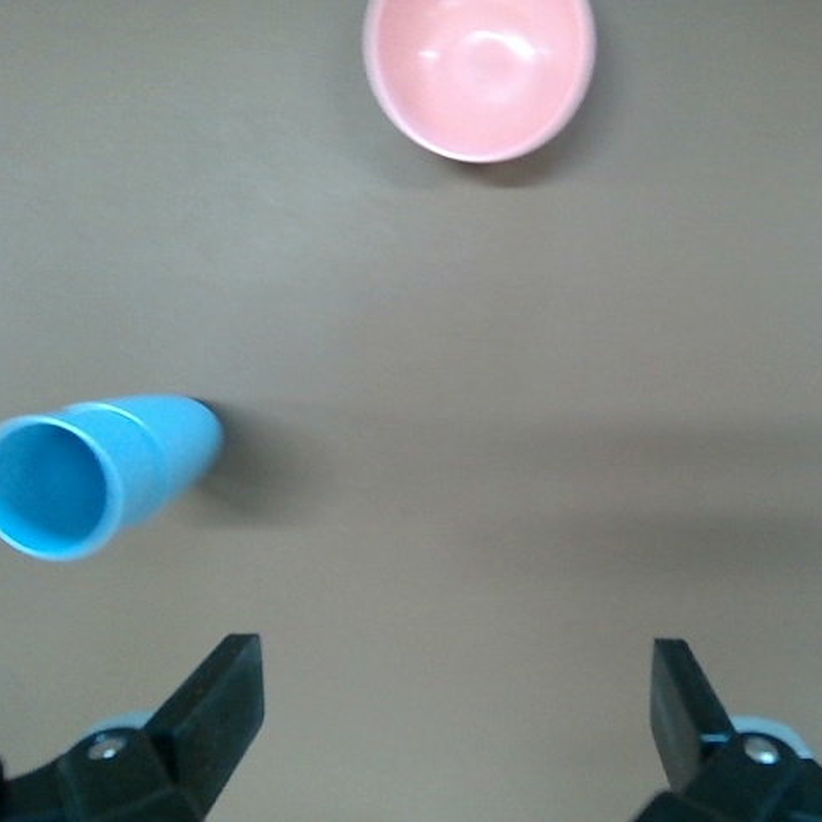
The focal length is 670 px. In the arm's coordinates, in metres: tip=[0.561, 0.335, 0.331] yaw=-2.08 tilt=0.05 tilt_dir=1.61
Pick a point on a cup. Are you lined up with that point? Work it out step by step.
Cup: pixel (64, 478)
Where the gripper would land: (509, 428)
Gap right in the image ≈ -0.274 m
Gap up in the image ≈ -0.014 m
Image right, in the arm's axes = (cos(yaw), sin(yaw)) = (cos(-2.08), sin(-2.08)) = (-0.487, -0.873)
Image up, in the arm's axes = (-sin(yaw), cos(yaw)) = (0.873, -0.487)
Move = gap right · image right + gap up · image up = -0.274 · (-0.487, -0.873) + (-0.014) · (0.873, -0.487) = (0.121, 0.246) m
Target = tip + move = (0.561, 0.335) + (0.121, 0.246) = (0.682, 0.581) m
Distance to move = √(0.121² + 0.246²) = 0.274 m
Lined up (within 0.02 m)? 0.274 ≥ 0.02, so no
